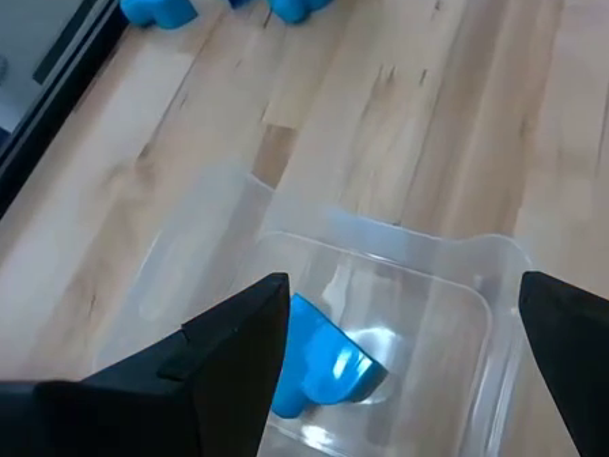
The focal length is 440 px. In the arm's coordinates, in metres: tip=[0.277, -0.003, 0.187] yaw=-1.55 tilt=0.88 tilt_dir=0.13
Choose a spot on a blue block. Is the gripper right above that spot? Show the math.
Blue block: at (158, 3)
Going straight down, the gripper lands at: (421, 396)
Error right in the image ≈ -0.216 m
Error up in the image ≈ 0.332 m
Image right, in the arm's axes = (cos(yaw), sin(yaw)) = (cos(-1.55), sin(-1.55)) = (0.021, -1.000)
Image up, in the arm's axes = (-sin(yaw), cos(yaw)) = (1.000, 0.021)
Move = error right * image right + error up * image up = -0.216 * (0.021, -1.000) + 0.332 * (1.000, 0.021) = (0.327, 0.223) m
Target = tip + move = (0.277, -0.003) + (0.327, 0.223) = (0.604, 0.220) m
Distance to move = sqrt(0.327^2 + 0.223^2) = 0.396 m
Lined up (within 0.02 m)? 0.396 >= 0.02, so no
